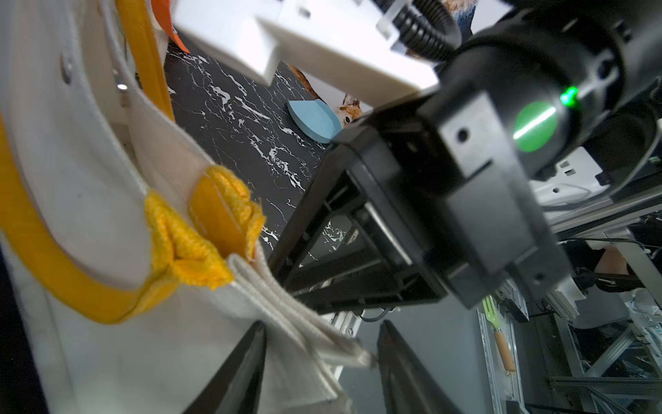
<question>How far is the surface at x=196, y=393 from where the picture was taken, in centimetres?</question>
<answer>Approx. 14.8 centimetres</answer>
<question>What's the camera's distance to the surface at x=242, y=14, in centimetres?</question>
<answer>Approx. 6.8 centimetres</answer>
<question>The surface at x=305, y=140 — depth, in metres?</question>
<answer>Approx. 0.521 metres</answer>
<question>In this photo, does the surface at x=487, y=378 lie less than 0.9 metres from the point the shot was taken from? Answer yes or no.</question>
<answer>Yes</answer>
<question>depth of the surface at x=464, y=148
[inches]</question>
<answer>Approx. 2.3 inches</answer>
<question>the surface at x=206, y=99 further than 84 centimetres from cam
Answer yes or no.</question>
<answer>No</answer>
